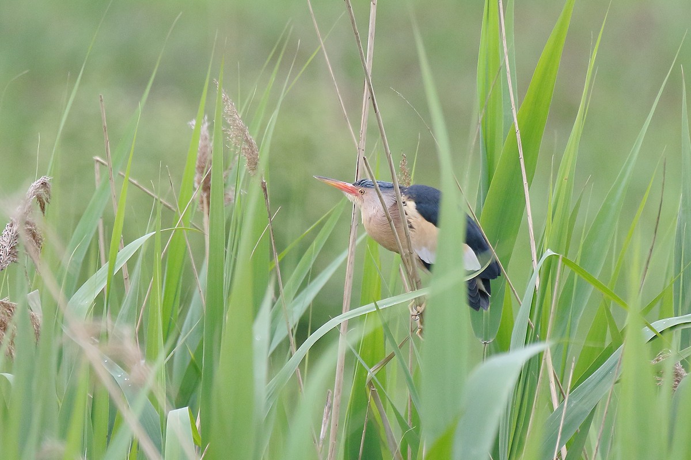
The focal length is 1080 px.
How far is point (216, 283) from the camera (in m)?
1.50
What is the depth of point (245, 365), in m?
1.29
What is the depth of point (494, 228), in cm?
170.5
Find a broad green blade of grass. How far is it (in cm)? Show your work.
Position in the image: (445, 290)
Endpoints: (417, 31), (445, 432)
Size in pixels = √((445 − 417)² + (432 − 31)²) = 402 px
Physical size ≈ 47.2 cm
Distance from the camera = focal length × physical size / size in pixels = 1080 × 47.2 / 402 = 126.8 cm
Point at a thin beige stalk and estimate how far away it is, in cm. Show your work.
Position in the image: (282, 295)
Endpoints: (261, 179), (317, 450)
Size in pixels = √((317 − 261)² + (450 − 179)²) = 277 px
Physical size ≈ 42.0 cm
Distance from the camera = focal length × physical size / size in pixels = 1080 × 42.0 / 277 = 163.8 cm
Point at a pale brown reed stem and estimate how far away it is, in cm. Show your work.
Position in the image: (111, 186)
Endpoints: (99, 94), (127, 291)
Size in pixels = √((127 − 99)² + (291 − 94)²) = 199 px
Physical size ≈ 32.8 cm
Distance from the camera = focal length × physical size / size in pixels = 1080 × 32.8 / 199 = 178.0 cm
